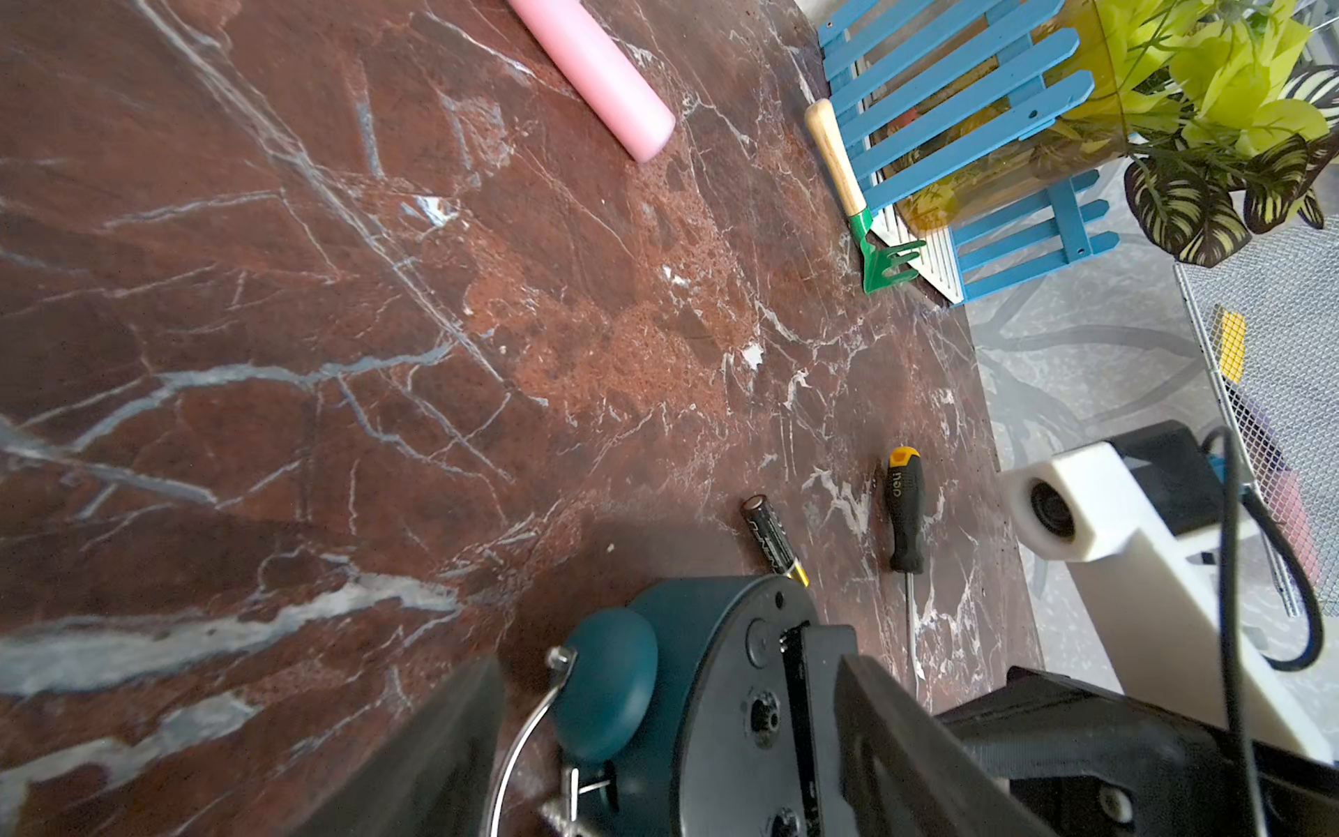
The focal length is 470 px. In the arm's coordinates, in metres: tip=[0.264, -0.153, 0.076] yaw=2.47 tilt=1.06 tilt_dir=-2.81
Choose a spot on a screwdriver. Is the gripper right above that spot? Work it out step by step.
Screwdriver: at (904, 480)
Going straight down, the gripper lands at: (541, 661)
Error right in the image ≈ 0.285 m
Error up in the image ≈ 0.091 m
Image right, in the arm's axes = (cos(yaw), sin(yaw)) = (cos(2.47), sin(2.47)) = (-0.783, 0.622)
Image up, in the arm's axes = (-sin(yaw), cos(yaw)) = (-0.622, -0.783)
Move = error right × image right + error up × image up = 0.285 × (-0.783, 0.622) + 0.091 × (-0.622, -0.783) = (-0.280, 0.106) m
Goal = tip + move = (0.264, -0.153) + (-0.280, 0.106) = (-0.016, -0.047) m
Distance to move = √((-0.280)² + 0.106²) = 0.299 m
Lined up (within 0.02 m)? 0.299 ≥ 0.02, so no
